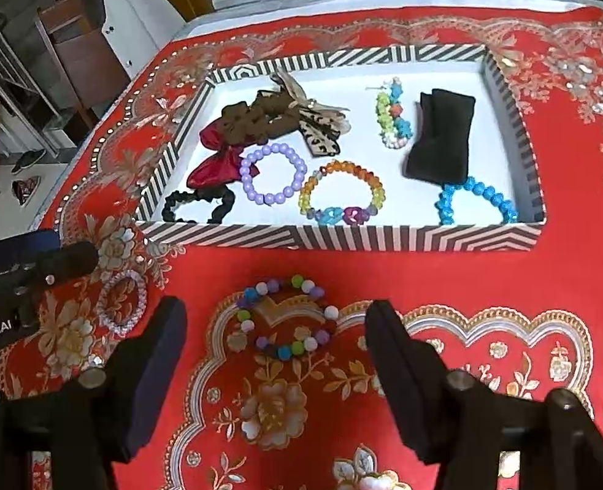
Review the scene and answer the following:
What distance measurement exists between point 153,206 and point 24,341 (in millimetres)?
212

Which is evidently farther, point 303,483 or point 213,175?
point 213,175

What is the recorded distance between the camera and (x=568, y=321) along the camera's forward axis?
0.683 ft

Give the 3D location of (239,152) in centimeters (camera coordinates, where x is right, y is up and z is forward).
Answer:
(-6.2, 9.2, 36.3)

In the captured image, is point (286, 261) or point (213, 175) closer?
point (286, 261)

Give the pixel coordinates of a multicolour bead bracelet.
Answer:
(286,317)

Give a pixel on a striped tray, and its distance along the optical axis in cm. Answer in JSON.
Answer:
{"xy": [338, 237], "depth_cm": 26.5}

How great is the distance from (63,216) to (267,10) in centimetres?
48.5

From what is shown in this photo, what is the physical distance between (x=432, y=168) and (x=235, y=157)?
185mm

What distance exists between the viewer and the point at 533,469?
6.4 centimetres

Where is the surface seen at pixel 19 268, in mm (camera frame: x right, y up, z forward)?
(-126, -14, 135)

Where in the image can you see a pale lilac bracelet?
(122, 302)

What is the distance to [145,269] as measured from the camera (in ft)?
1.057

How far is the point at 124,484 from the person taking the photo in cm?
21.8

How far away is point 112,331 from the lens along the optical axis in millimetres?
293

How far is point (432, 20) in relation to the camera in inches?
17.08

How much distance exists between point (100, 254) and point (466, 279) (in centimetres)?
33.7

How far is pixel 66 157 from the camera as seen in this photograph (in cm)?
196.1

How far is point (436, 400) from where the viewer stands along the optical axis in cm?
8.1

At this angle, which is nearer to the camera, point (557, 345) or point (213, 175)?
point (557, 345)
